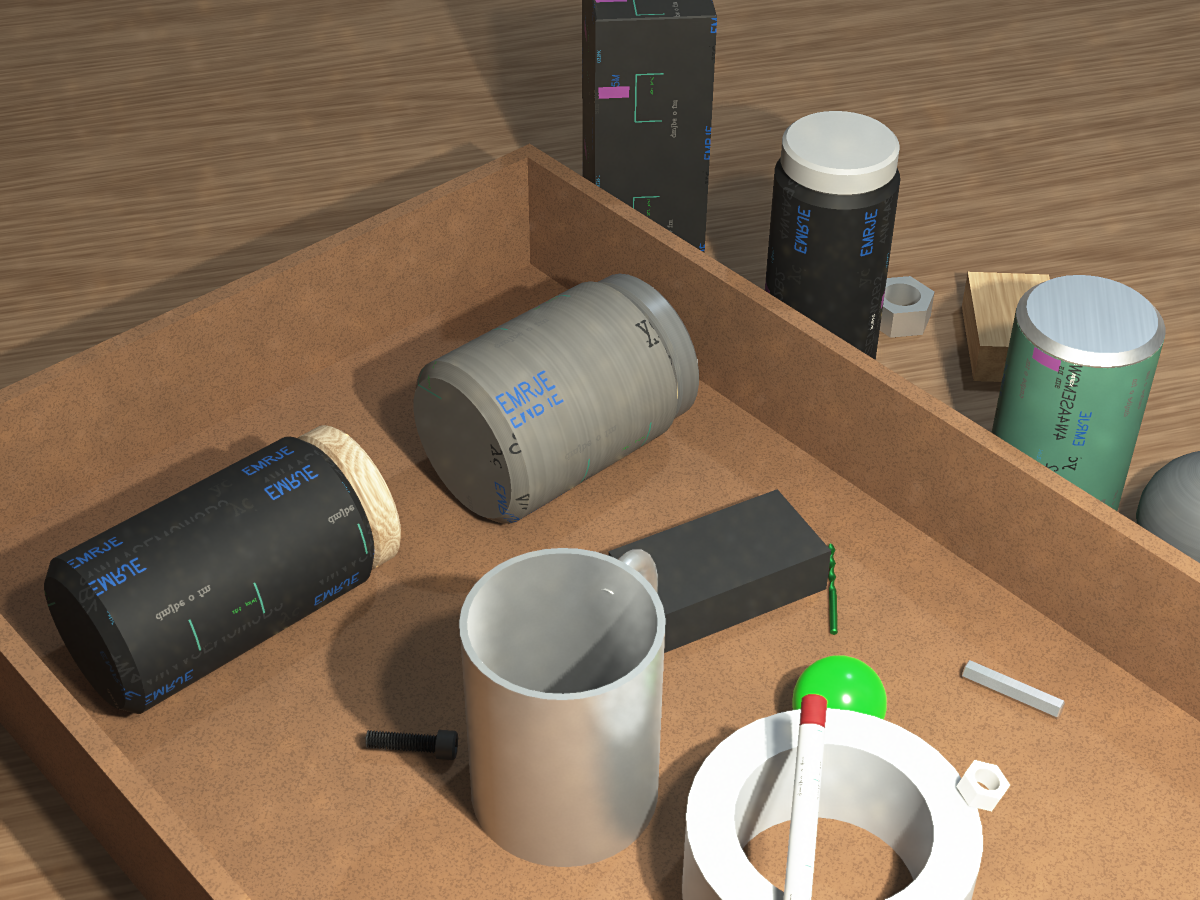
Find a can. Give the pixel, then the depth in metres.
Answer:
(1080,379), 0.789 metres

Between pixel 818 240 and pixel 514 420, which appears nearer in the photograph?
pixel 514 420

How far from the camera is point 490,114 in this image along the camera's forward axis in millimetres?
1160

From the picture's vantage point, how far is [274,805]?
746 millimetres

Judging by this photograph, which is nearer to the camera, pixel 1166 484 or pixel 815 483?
pixel 1166 484

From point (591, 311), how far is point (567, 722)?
0.256m

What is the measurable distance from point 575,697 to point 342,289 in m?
0.356

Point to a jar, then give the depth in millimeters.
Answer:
(221, 566), 757 millimeters

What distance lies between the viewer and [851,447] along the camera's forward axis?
88.2 centimetres

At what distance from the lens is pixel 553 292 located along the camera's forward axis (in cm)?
101.2

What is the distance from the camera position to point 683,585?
806mm

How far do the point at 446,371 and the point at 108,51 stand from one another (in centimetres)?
52.4

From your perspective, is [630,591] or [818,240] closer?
[630,591]

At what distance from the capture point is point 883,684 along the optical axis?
0.797 m

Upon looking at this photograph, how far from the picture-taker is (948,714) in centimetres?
78.4

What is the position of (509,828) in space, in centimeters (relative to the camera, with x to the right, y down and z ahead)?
(-3.6, 15.2, 71.7)

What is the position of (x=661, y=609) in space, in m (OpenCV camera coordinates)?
(0.024, 0.061, 0.689)

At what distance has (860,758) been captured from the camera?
2.336 ft

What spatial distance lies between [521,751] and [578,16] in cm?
71.4
